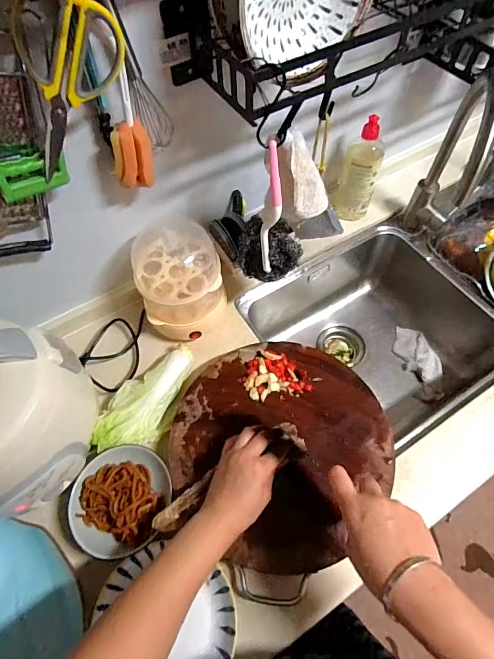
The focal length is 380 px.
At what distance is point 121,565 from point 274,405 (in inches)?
11.43

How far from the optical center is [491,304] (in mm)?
739

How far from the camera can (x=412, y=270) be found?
0.93 meters

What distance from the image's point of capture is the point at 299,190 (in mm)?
508

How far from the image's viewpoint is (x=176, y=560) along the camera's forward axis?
1.306 ft

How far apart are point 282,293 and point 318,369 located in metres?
0.29

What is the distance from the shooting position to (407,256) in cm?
92.5

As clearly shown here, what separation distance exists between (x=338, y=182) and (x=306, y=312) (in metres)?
0.31

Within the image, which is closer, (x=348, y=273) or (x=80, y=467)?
(x=80, y=467)

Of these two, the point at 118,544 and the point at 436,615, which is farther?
the point at 118,544

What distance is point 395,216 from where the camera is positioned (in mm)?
884

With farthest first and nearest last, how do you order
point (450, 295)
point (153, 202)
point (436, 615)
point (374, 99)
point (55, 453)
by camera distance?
point (450, 295) > point (374, 99) > point (153, 202) > point (55, 453) > point (436, 615)

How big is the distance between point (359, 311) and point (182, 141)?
0.59m

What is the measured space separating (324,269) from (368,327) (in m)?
0.20

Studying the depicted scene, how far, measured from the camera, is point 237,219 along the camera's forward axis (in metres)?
0.71

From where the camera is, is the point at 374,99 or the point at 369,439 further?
the point at 374,99

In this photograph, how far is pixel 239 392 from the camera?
60.0 cm

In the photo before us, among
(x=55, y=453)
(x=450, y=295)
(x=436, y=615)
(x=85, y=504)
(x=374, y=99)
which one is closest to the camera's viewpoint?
(x=436, y=615)

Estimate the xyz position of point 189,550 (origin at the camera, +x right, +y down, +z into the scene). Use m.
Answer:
(-0.061, 0.232, 0.412)

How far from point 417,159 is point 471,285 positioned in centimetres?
32.3

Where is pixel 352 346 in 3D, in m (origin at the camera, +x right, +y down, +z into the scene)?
(0.255, 0.040, 0.922)

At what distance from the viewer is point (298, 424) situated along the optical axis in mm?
582

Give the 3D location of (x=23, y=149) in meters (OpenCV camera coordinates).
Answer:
(-0.262, -0.211, 0.433)
